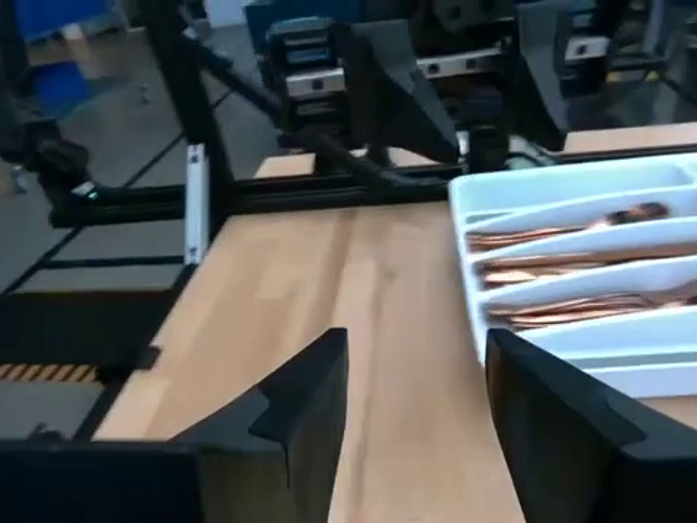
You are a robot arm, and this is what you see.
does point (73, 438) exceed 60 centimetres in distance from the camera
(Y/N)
N

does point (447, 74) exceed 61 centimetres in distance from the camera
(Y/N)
N

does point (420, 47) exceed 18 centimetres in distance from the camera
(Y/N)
Y

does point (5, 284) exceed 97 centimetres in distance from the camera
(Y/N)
Y

